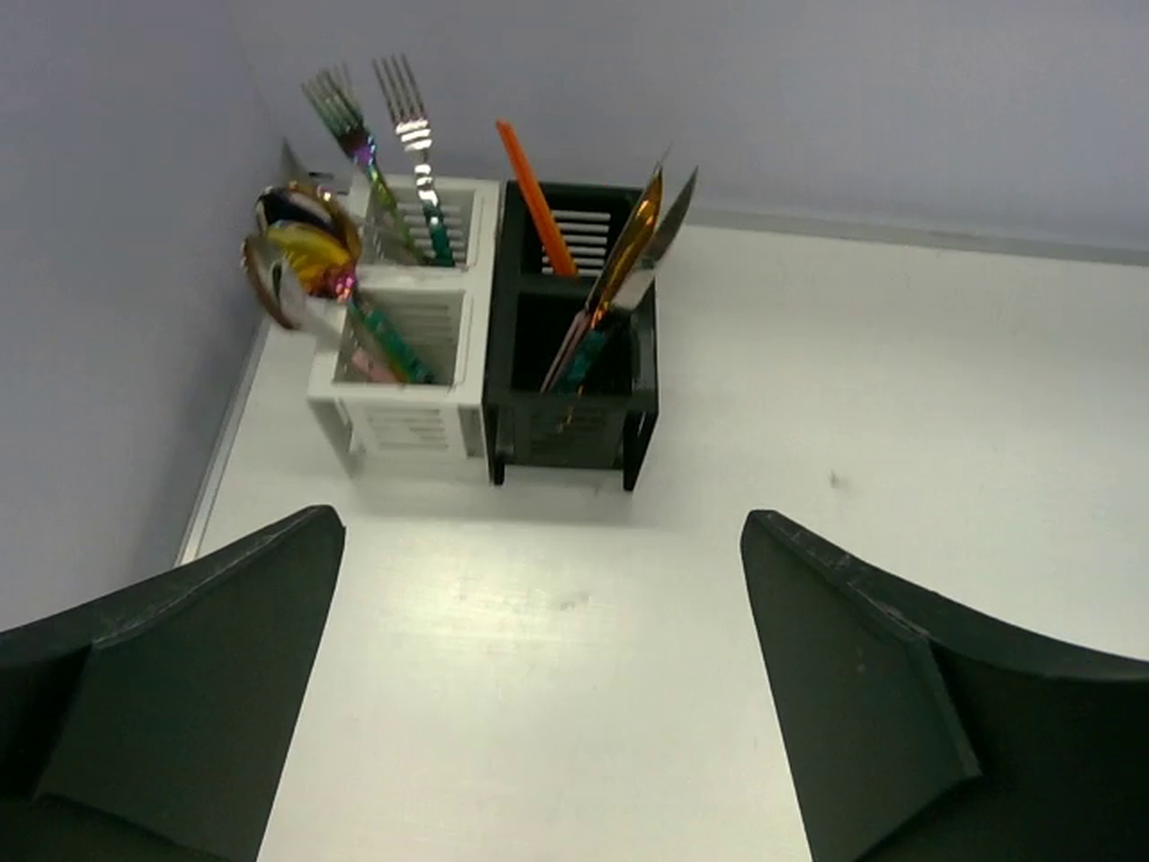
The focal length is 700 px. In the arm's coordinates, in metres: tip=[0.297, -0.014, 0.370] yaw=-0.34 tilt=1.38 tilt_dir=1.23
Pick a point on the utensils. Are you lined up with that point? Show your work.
Utensils: pixel (620, 270)
Going straight down, the gripper lands at: (533, 727)
Offset right in the picture: about 0.044 m
Offset up in the picture: about 0.241 m
Picture right, in the arm's axes = (cos(yaw), sin(yaw)) = (cos(-0.34), sin(-0.34)) = (0.943, -0.333)
Picture up, in the arm's axes = (-sin(yaw), cos(yaw)) = (0.333, 0.943)
Move = offset right * picture right + offset up * picture up = 0.044 * (0.943, -0.333) + 0.241 * (0.333, 0.943) = (0.122, 0.213) m
Target = tip + move = (0.297, -0.014) + (0.122, 0.213) = (0.419, 0.199) m
Distance to move = sqrt(0.122^2 + 0.213^2) = 0.245 m
Lined up (within 0.02 m)? 0.245 >= 0.02, so no
